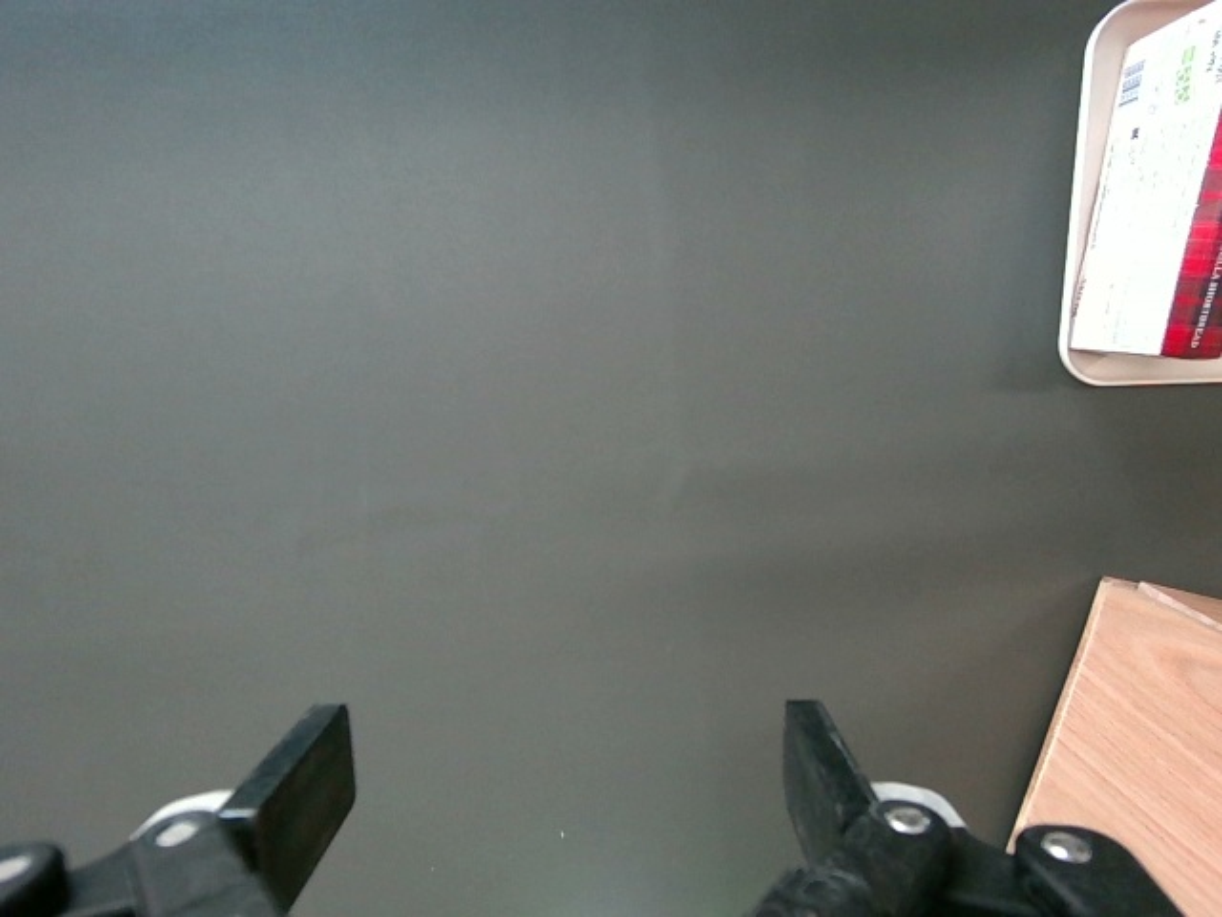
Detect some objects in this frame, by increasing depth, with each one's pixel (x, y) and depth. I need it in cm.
white red box: [1148, 281], 45.5 cm
white plastic tray: [1114, 35], 49.1 cm

